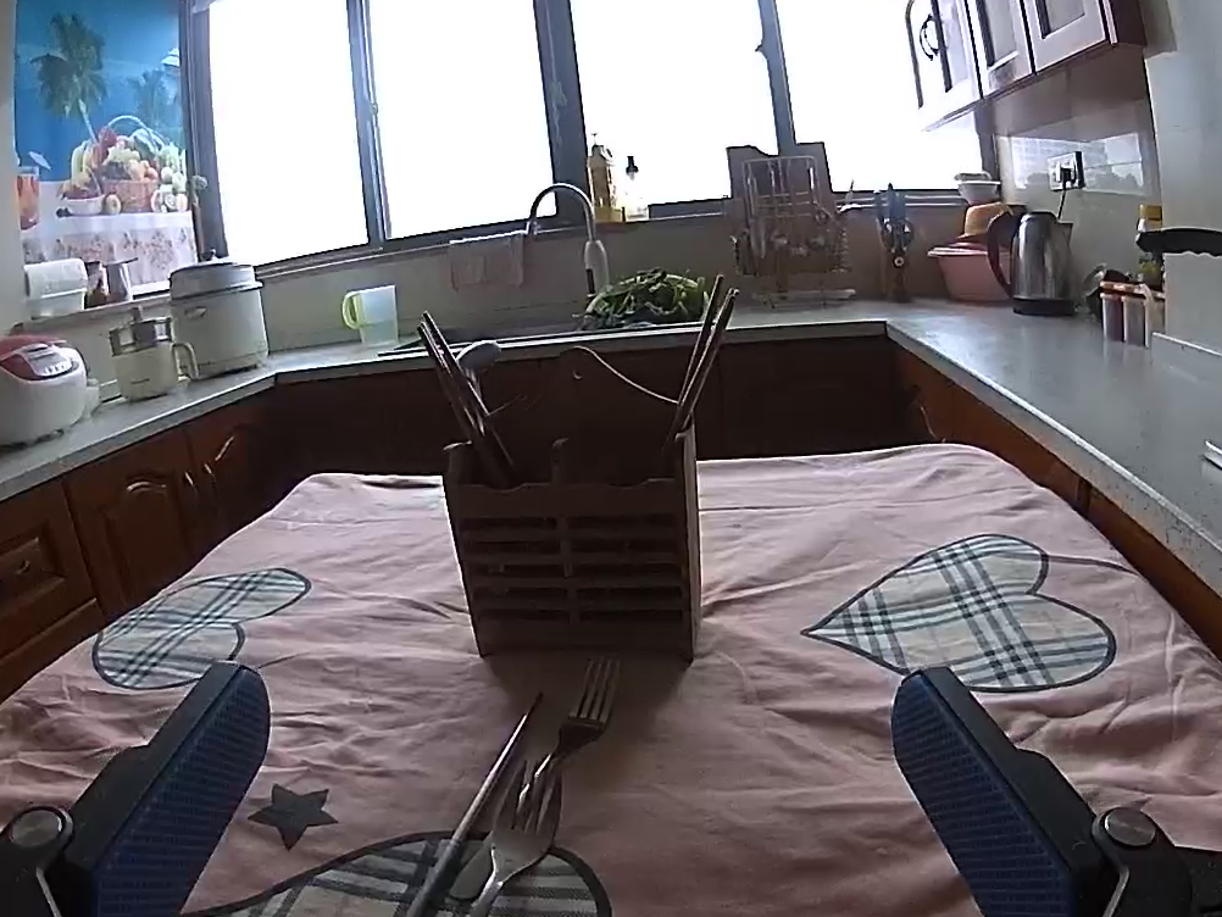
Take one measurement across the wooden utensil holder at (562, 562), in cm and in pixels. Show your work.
Real size ~ 14.7 cm
Edges: (457, 556), (698, 546)
Size in the image = sqrt((698 - 457)**2 + (556 - 546)**2) = 241 px
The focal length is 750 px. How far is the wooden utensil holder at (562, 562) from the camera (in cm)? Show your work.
Depth = focal length * real size / size in the image = 750 * 14.7 / 241 = 45.7 cm
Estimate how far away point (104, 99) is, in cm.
185.8
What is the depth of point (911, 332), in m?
1.239
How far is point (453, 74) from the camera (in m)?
2.203
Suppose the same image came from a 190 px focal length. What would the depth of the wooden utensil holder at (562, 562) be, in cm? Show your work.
Depth = focal length * real size / size in the image = 190 * 14.7 / 241 = 11.6 cm
